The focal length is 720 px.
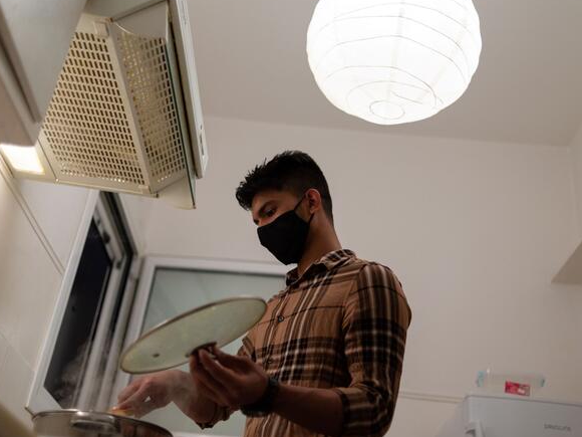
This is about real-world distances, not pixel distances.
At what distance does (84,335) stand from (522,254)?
2.12 meters

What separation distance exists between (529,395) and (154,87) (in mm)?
2017

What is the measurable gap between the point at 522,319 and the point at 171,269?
5.56 ft

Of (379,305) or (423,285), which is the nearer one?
(379,305)

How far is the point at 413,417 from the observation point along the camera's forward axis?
317cm

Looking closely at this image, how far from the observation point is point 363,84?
88.4 inches

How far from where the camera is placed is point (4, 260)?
1845 mm

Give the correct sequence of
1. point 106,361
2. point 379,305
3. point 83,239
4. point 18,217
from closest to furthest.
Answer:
point 379,305
point 18,217
point 83,239
point 106,361

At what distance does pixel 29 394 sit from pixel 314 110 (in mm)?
2229

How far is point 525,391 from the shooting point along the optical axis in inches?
113

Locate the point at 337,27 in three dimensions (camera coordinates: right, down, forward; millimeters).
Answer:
(138, -562, 2132)

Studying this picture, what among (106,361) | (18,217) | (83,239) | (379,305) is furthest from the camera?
(106,361)

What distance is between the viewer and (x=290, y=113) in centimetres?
391

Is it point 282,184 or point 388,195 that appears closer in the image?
point 282,184

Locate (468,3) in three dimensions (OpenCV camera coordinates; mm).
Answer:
(514, -623, 2098)

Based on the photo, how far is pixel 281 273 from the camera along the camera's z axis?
3457 millimetres

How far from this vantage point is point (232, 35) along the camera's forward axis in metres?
3.50

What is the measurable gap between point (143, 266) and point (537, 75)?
2110 millimetres

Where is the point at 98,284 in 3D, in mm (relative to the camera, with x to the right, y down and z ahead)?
(-833, 287, 3130)

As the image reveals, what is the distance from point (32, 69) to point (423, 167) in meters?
2.83

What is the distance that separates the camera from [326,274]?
1727 millimetres

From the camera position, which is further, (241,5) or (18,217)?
(241,5)

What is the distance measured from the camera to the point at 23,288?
6.61ft
